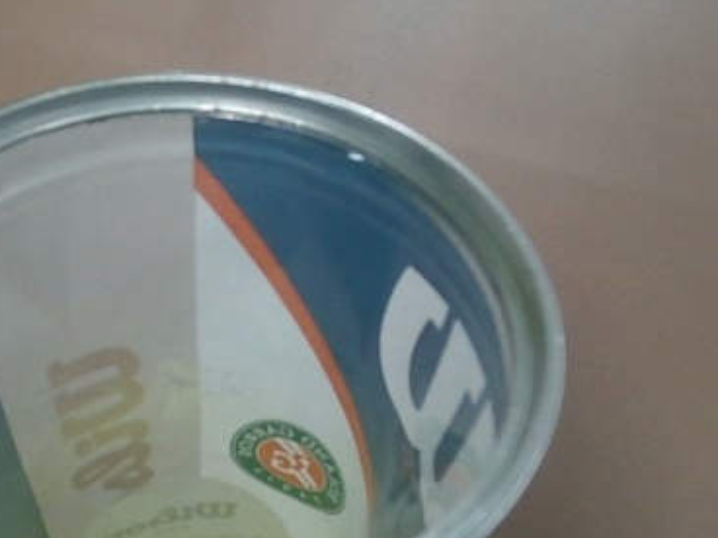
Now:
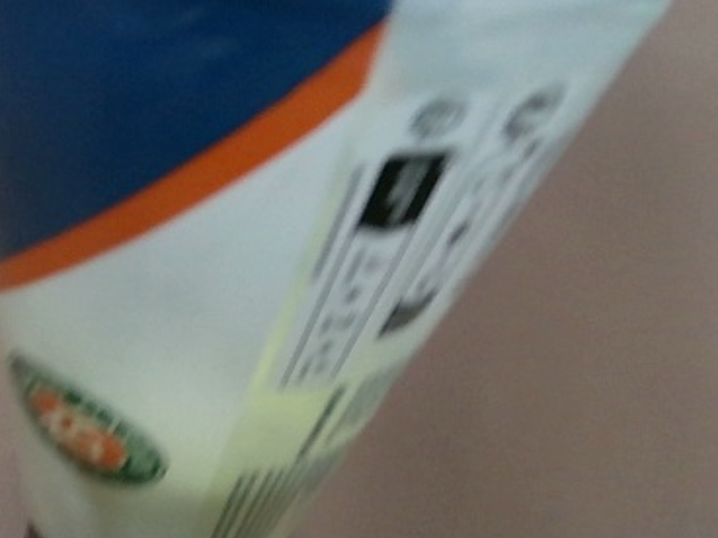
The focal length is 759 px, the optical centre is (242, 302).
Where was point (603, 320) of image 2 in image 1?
[668, 527]
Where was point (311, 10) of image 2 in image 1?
moved
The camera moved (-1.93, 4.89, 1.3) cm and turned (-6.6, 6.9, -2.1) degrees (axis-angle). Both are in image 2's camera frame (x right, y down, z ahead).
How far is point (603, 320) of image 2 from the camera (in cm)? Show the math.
Same point in image 1: (668, 527)
Lens distortion: small
Corrected for the turn = (668, 527) rotated by (6.6, -6.9, 2.1) degrees = (539, 437)
Shift in y = 437 − 320 = 117 px
Pixels from centre = 437 − 302 = 135 px
Depth = (focal length × move down − pixels from centre × move ahead) / shift = (759 × 4.89 − 135 × 1.3) / 117 = (3711.51 − 175.5) / 117 = 3536.01 / 117 = 30.2 cm
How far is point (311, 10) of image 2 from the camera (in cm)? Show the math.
Same point in image 1: it moved, so can't triangulate
Depth by eye ≈ 7.0 cm
